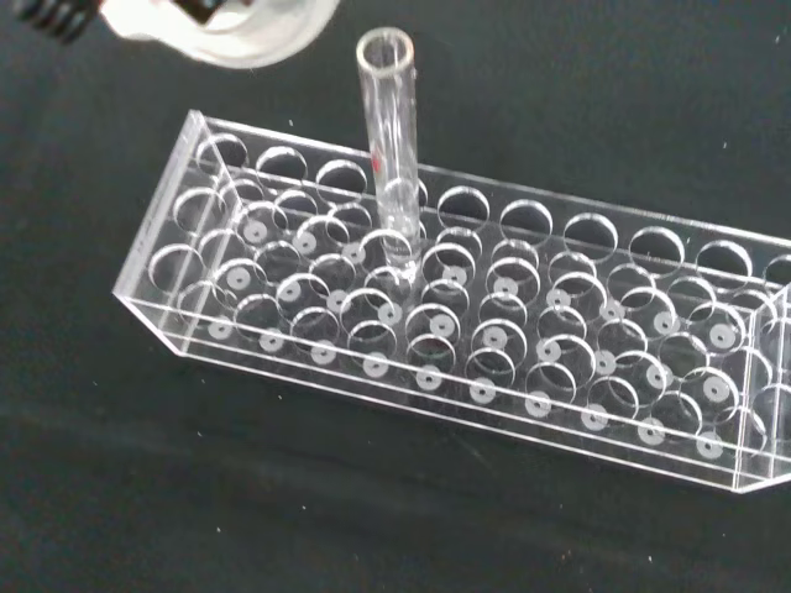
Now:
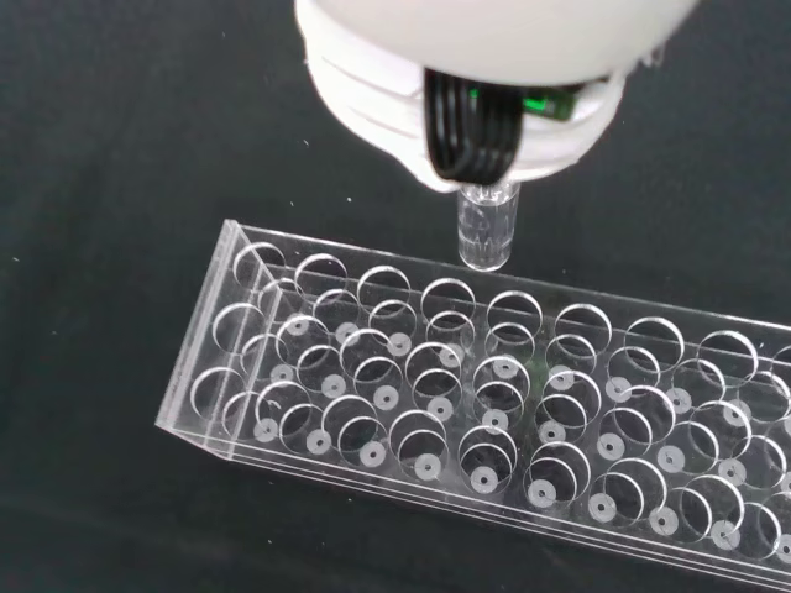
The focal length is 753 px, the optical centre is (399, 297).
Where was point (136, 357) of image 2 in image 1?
[93, 256]
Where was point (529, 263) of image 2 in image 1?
hidden
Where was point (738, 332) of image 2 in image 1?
[667, 229]
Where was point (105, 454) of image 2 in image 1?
[60, 346]
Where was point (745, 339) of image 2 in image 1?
[674, 235]
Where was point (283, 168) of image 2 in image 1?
[245, 84]
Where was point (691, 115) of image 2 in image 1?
[636, 53]
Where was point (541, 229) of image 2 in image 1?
[493, 151]
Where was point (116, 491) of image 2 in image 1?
[70, 381]
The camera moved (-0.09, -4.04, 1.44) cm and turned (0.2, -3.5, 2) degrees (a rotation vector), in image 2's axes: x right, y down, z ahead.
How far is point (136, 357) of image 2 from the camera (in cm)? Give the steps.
Same point in image 1: (93, 256)
Lens distortion: small
Without the rotation = (93, 256) rotated by (-0.2, 3.5, -2) degrees = (144, 269)
Disparity in y = 269 - 357 = -88 px
Pixels from centre = 269 - 297 = -28 px
Depth = (focal length · move down - pixels from centre · move ahead) / disparity = (753 · (-4.04) - (-28) · 1.44) / (-88) = (-3042.12 - (-40.32)) / (-88) = -3001.8 / (-88) = 34.1 cm
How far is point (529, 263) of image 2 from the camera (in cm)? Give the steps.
Same point in image 1: hidden, so can't triangulate
Depth ≈ 34.7 cm
